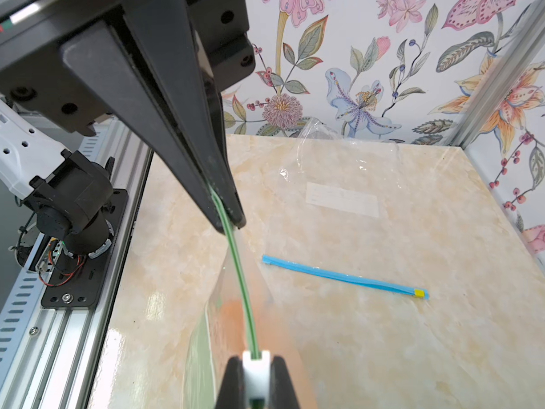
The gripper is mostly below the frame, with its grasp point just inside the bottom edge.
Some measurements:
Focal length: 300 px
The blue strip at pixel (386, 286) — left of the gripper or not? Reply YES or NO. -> NO
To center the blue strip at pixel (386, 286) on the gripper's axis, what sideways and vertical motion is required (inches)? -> right: 7.3; down: 8.7
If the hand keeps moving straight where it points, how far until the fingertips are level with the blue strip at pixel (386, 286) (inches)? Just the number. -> 11.9
